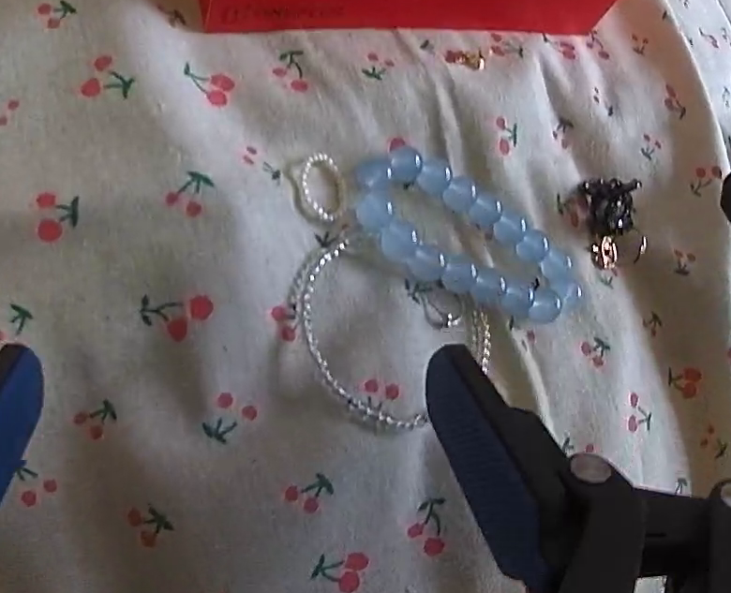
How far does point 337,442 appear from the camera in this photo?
150mm

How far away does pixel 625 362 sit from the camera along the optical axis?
0.644 feet

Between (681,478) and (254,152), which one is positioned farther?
(681,478)

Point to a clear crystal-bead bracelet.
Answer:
(353, 343)

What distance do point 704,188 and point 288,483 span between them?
20.9cm

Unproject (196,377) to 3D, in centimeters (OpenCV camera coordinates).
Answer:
(-4.2, 2.1, 14.0)

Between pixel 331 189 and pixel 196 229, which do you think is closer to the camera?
pixel 196 229

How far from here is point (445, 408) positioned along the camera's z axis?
114 mm

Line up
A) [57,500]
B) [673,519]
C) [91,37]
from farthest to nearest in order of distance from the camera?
[91,37] > [57,500] > [673,519]

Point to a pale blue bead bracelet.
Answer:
[466,238]

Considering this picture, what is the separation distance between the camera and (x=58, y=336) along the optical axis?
129mm

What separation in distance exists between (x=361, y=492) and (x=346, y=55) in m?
0.137

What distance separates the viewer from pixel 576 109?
217mm

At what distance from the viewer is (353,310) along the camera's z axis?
0.164 metres

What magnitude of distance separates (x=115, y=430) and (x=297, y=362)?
0.165ft

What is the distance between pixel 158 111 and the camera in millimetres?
149

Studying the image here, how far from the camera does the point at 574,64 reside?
22.4 cm

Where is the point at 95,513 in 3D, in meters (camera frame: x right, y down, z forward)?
(-0.062, 0.055, 0.122)

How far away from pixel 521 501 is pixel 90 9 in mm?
172

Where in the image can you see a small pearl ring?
[320,188]
